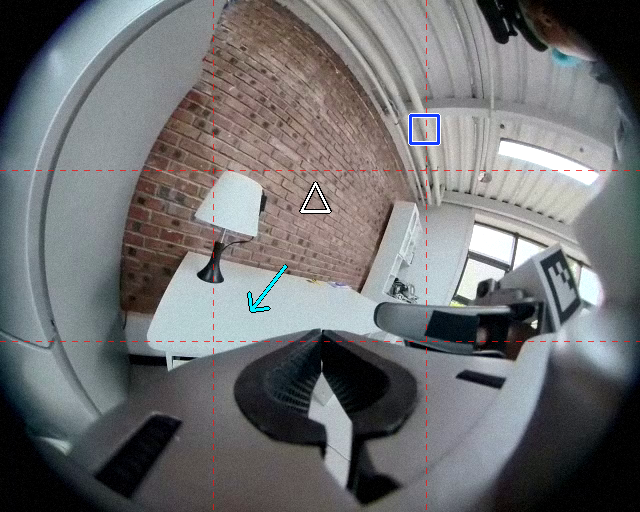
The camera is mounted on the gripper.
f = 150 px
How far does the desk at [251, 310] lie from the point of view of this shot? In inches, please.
The camera is 16.3 inches from the desk at [251, 310].
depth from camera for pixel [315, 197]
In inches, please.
Approximately 41.2 inches.
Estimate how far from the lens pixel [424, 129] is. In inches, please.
I'd estimate 43.9 inches.
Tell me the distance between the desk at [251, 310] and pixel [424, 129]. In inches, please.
I'd say 81.5 inches.
